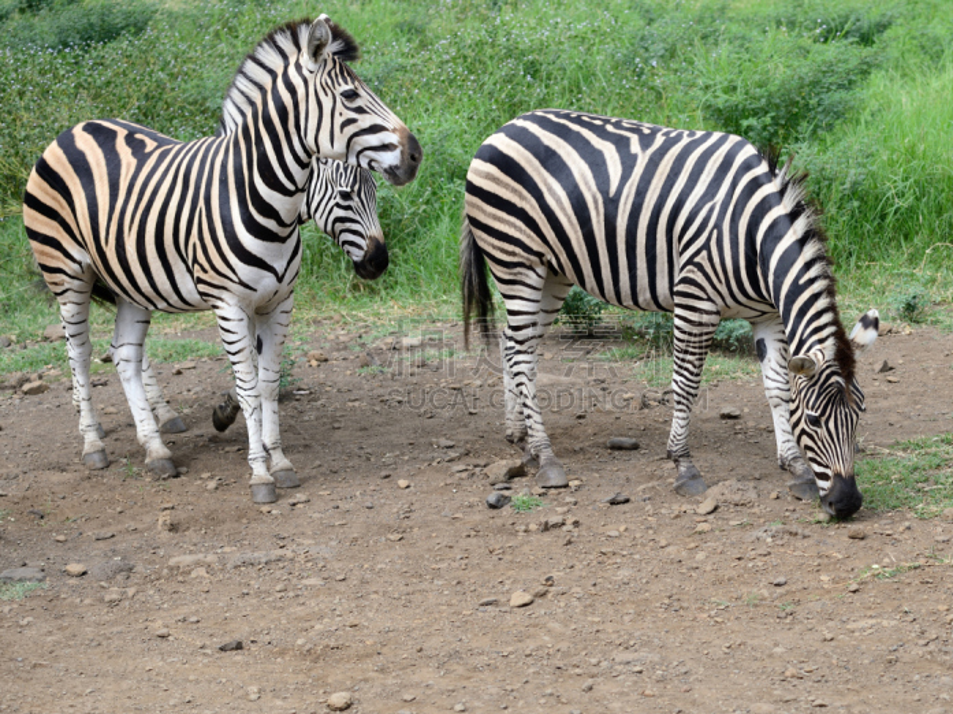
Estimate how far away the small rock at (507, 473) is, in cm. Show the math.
Edges: (486, 476), (523, 463)
Real size ≈ 24.1 cm
Size in the image = √((523 - 486)² + (476 - 463)²) = 39 px
Focal length ≈ 2040 px
Depth = focal length · real size / size in the image = 2040 · 24.1 / 39 = 1260.6 cm
